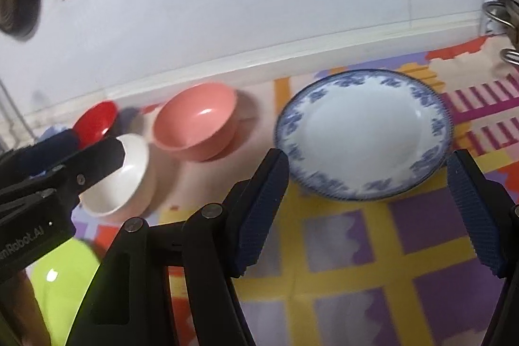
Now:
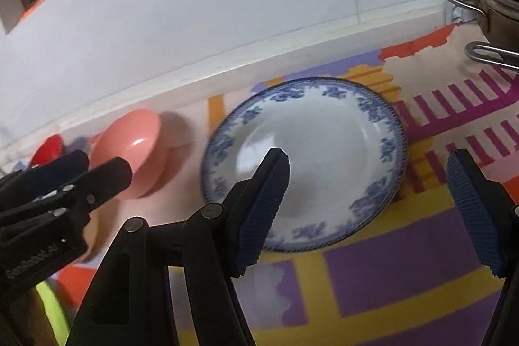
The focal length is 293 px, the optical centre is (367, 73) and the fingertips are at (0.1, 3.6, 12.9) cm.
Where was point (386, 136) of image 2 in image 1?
[435, 117]
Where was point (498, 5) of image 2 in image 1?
out of view
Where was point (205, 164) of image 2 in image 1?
[277, 133]
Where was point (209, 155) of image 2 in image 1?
[280, 126]
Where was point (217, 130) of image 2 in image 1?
[286, 106]
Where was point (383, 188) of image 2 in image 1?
[436, 154]
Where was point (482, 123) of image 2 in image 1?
[509, 114]
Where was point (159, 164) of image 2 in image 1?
[230, 132]
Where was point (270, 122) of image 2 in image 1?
[334, 102]
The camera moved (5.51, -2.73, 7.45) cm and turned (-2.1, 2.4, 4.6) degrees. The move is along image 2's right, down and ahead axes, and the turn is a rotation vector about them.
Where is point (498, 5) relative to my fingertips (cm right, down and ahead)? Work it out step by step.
In image 1: out of view, so can't triangulate
Depth by eye ≈ 28.9 cm
Right of the camera ≈ 14.1 cm
Down from the camera ≈ -7.4 cm
From the fingertips = (right, down, depth) - fingertips = (14.1, -7.4, 28.9) - (0.1, 3.6, 12.9) = (14.0, -11.0, 16.0) cm
Would closing now pinch that exact spot? no
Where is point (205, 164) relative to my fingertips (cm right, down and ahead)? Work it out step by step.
In image 1: (277, 133)
Lens distortion: too large to triangulate
Depth by eye ≈ 27.2 cm
Right of the camera ≈ -17.7 cm
Down from the camera ≈ 9.8 cm
From the fingertips = (right, down, depth) - fingertips = (-17.7, 9.8, 27.2) - (0.1, 3.6, 12.9) = (-17.8, 6.2, 14.3) cm
Would closing now pinch that exact spot? no
